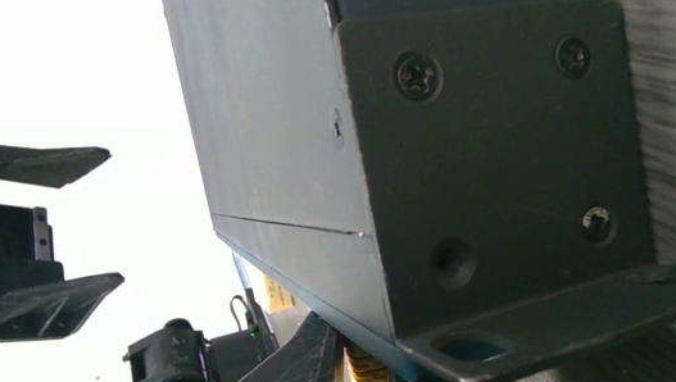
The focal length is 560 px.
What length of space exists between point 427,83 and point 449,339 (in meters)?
0.03

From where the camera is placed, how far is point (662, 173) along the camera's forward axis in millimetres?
76

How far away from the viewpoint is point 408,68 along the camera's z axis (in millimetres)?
70

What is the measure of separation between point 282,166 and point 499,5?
5.9 cm

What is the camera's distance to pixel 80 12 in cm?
73.6

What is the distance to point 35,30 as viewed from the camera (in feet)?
2.39

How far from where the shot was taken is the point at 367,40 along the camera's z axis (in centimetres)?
6.9

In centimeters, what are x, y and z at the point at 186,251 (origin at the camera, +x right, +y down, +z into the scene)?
(-23.8, 9.8, 89.6)

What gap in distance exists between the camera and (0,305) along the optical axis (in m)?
0.37

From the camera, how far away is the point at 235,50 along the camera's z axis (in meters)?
0.15

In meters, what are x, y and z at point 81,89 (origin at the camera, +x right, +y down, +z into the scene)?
(-0.335, -0.132, 0.767)

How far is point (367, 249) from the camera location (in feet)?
0.24

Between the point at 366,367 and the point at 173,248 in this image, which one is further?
the point at 173,248

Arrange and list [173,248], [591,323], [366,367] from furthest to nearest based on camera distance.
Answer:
[173,248], [366,367], [591,323]

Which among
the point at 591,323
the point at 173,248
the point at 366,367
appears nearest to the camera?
the point at 591,323

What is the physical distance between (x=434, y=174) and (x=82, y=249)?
2.852ft

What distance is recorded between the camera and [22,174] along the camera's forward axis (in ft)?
1.40

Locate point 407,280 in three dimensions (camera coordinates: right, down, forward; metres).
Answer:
(0.009, 0.011, 0.069)

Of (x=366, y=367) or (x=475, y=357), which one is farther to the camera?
(x=366, y=367)

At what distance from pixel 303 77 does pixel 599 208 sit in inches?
1.88

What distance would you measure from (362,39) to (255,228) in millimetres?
123

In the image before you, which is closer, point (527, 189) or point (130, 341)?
point (527, 189)
